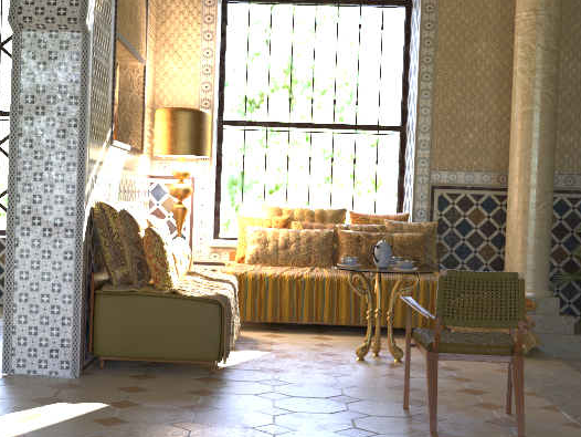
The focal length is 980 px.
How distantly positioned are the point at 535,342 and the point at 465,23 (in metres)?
4.59

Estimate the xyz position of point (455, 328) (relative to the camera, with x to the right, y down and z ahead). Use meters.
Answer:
(1.91, 1.27, 11.52)

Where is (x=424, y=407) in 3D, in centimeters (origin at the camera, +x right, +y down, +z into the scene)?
(110, 156, 817)

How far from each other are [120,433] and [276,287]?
5723mm

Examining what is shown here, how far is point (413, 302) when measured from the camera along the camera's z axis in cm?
793

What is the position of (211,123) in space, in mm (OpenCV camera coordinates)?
(-1111, -1331, 13663)

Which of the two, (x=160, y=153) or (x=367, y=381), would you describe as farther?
(x=160, y=153)

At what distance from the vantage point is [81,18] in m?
8.46

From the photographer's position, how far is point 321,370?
9755 mm

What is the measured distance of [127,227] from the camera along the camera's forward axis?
9.24 metres

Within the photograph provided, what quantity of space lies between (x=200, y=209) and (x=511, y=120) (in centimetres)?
437

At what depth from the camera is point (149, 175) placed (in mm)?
13493

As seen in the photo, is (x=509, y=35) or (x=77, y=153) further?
(x=509, y=35)

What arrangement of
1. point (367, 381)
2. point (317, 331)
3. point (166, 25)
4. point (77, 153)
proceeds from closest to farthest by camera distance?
point (77, 153) < point (367, 381) < point (317, 331) < point (166, 25)

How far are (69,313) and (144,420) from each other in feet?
6.15

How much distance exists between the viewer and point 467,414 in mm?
8011

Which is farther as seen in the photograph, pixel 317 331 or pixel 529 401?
pixel 317 331

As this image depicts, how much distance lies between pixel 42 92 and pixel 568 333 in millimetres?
7479

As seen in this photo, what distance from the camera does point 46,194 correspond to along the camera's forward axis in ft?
28.4

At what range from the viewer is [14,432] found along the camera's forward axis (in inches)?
263

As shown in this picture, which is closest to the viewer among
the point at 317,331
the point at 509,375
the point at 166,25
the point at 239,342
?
the point at 509,375

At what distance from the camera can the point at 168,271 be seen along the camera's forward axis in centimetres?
927

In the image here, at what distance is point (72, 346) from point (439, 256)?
6522 mm
